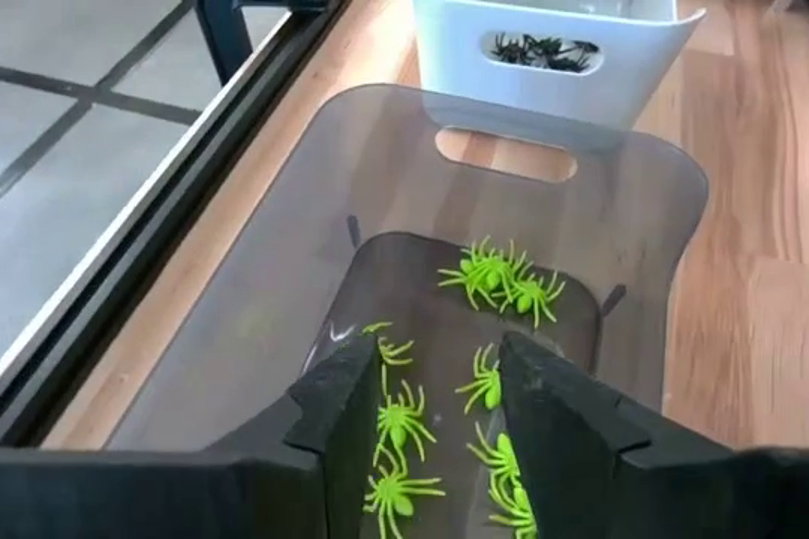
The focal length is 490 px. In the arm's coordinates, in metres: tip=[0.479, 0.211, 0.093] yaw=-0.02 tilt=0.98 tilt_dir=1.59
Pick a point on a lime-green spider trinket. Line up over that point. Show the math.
Lime-green spider trinket: pixel (498, 457)
Spot straight below the gripper: (442, 470)
Offset right in the image ≈ 0.022 m
Offset up in the image ≈ 0.003 m
Image right, in the arm's axes = (cos(yaw), sin(yaw)) = (cos(-0.02), sin(-0.02)) = (1.000, -0.020)
Image up, in the arm's axes = (-sin(yaw), cos(yaw)) = (0.020, 1.000)
Move = offset right × image right + offset up × image up = 0.022 × (1.000, -0.020) + 0.003 × (0.020, 1.000) = (0.022, 0.003) m
New position = tip + move = (0.479, 0.211) + (0.022, 0.003) = (0.501, 0.214) m
Length of the move = √(0.022² + 0.003²) = 0.022 m
Lined up already (within 0.02 m)? 0.022 ≥ 0.02, so no
